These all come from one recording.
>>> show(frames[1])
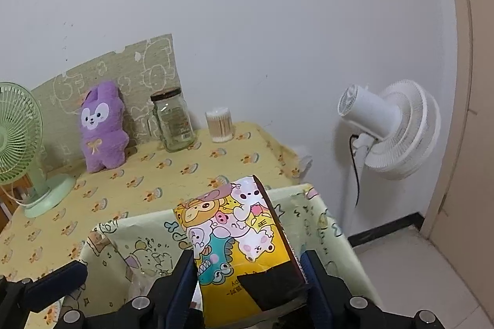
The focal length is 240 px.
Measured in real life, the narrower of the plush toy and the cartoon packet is the cartoon packet.
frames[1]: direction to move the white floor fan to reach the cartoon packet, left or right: left
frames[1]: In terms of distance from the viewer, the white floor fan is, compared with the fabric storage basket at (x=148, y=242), farther.
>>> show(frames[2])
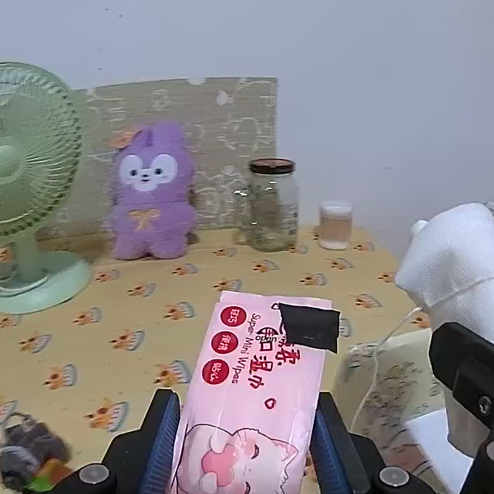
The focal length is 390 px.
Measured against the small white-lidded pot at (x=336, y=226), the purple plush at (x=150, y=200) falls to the left in the image.
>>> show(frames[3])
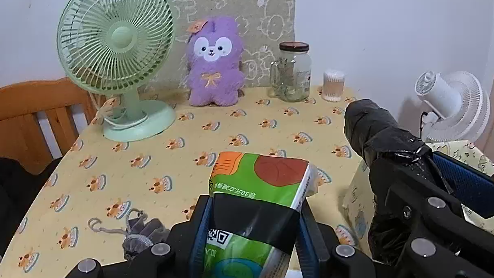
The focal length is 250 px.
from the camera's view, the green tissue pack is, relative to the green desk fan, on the right.
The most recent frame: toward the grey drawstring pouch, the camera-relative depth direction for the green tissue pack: farther
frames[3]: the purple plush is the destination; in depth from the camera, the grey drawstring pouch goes farther
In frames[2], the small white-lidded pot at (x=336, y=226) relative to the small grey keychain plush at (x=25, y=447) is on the right.
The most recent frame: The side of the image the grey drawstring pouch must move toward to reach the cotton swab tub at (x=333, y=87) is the right.
